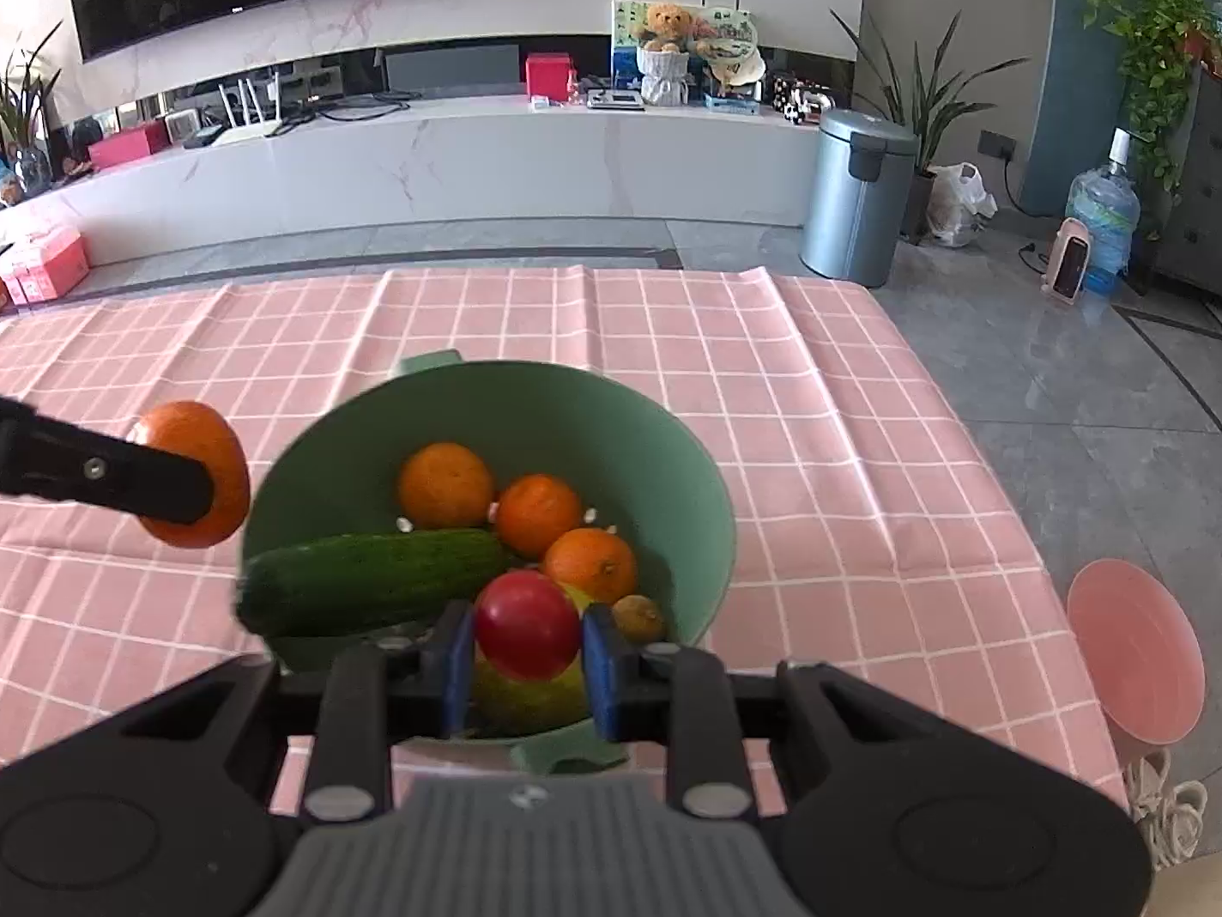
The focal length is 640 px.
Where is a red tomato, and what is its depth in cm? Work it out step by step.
Pixel: (526, 616)
Edge pixels: (487, 659), (565, 594)
Apparent size = sqrt((565 - 487)^2 + (659 - 594)^2) = 102 px
Physical size: about 2.2 cm
Depth = focal length * physical size / apparent size = 640 * 2.2 / 102 = 13.8 cm
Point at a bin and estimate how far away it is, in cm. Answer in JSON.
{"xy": [864, 171], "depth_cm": 118.0}
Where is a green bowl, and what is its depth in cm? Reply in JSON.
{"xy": [631, 462], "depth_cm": 30.6}
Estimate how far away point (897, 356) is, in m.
0.455
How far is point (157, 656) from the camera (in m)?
0.285
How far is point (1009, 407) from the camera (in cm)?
105.0
